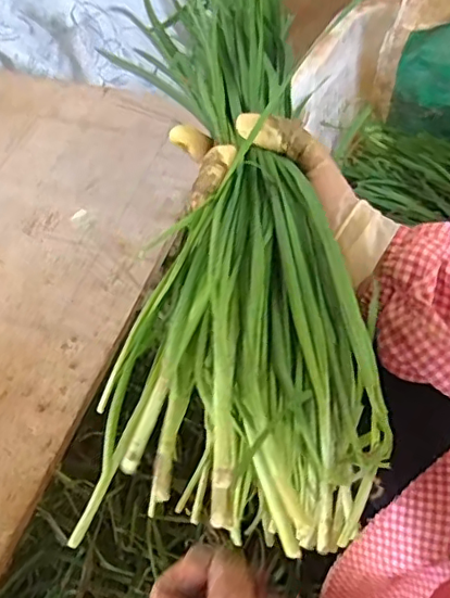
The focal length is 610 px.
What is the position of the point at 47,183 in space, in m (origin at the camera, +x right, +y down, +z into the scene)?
(-0.176, -0.113, 0.616)

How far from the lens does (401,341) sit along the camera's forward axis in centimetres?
35.7

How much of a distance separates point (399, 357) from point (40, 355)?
0.943 feet

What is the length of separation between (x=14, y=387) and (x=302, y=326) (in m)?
0.266

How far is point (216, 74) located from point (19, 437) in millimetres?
299

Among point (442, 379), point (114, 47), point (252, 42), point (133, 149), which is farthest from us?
point (114, 47)

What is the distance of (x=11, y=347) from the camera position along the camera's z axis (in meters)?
0.500

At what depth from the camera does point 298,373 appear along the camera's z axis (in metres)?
0.310

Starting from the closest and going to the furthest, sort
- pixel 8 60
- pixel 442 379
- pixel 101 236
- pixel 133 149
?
pixel 442 379
pixel 101 236
pixel 133 149
pixel 8 60

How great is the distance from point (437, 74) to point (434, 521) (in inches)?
24.65

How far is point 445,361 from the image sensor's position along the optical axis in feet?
1.145

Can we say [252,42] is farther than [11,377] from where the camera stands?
No

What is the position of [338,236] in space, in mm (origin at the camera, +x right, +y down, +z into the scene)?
(71, -39, 385)

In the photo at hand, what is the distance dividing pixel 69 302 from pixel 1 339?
6.3cm

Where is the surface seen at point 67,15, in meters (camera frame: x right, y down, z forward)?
(-0.237, -0.426, 0.953)

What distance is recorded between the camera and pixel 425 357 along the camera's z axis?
0.351m

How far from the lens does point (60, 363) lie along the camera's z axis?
19.34 inches

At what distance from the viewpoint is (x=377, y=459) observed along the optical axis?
288 millimetres

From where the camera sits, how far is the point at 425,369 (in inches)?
13.92

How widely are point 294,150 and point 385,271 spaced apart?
0.094m

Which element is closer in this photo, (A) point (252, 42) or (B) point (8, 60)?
(A) point (252, 42)

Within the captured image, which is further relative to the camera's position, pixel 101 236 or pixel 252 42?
pixel 101 236

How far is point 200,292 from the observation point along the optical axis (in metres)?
0.307
